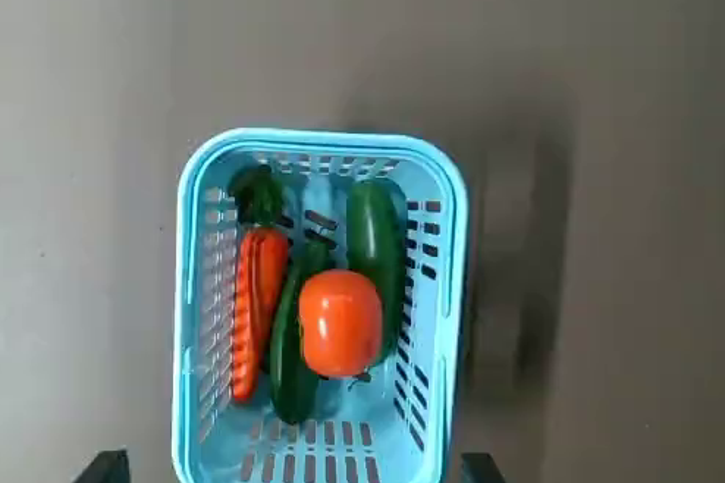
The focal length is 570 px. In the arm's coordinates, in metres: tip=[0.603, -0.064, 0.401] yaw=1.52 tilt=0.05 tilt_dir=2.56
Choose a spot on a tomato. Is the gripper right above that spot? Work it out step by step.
Tomato: pixel (339, 320)
Going straight down, the gripper lands at: (312, 299)
Error right in the image ≈ 0.021 m
Error up in the image ≈ -0.016 m
Image right, in the arm's axes = (cos(yaw), sin(yaw)) = (cos(1.52), sin(1.52)) = (0.051, 0.999)
Image up, in the arm's axes = (-sin(yaw), cos(yaw)) = (-0.999, 0.051)
Move = error right × image right + error up × image up = 0.021 × (0.051, 0.999) + (-0.016) × (-0.999, 0.051) = (0.017, 0.020) m
New position = tip + move = (0.603, -0.064) + (0.017, 0.020) = (0.620, -0.044) m
Distance to move = √(0.017² + 0.020²) = 0.026 m
Lined up (within 0.02 m)? 0.026 ≥ 0.02, so no
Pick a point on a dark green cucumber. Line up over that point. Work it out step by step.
Dark green cucumber: pixel (374, 240)
Going straight down, the gripper lands at: (312, 299)
Error right in the image ≈ 0.055 m
Error up in the image ≈ 0.044 m
Image right, in the arm's axes = (cos(yaw), sin(yaw)) = (cos(1.52), sin(1.52)) = (0.051, 0.999)
Image up, in the arm's axes = (-sin(yaw), cos(yaw)) = (-0.999, 0.051)
Move = error right × image right + error up × image up = 0.055 × (0.051, 0.999) + 0.044 × (-0.999, 0.051) = (-0.041, 0.057) m
New position = tip + move = (0.603, -0.064) + (-0.041, 0.057) = (0.562, -0.007) m
Distance to move = √((-0.041)² + 0.057²) = 0.070 m
Already lined up (within 0.02 m)? 0.070 ≥ 0.02, so no
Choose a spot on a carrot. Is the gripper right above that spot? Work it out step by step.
Carrot: pixel (257, 298)
Going straight down, the gripper lands at: (312, 299)
Error right in the image ≈ -0.050 m
Error up in the image ≈ -0.008 m
Image right, in the arm's axes = (cos(yaw), sin(yaw)) = (cos(1.52), sin(1.52)) = (0.051, 0.999)
Image up, in the arm's axes = (-sin(yaw), cos(yaw)) = (-0.999, 0.051)
Move = error right × image right + error up × image up = -0.050 × (0.051, 0.999) + (-0.008) × (-0.999, 0.051) = (0.005, -0.050) m
New position = tip + move = (0.603, -0.064) + (0.005, -0.050) = (0.608, -0.114) m
Distance to move = √(0.005² + (-0.050)²) = 0.050 m
Lined up (within 0.02 m)? 0.050 ≥ 0.02, so no
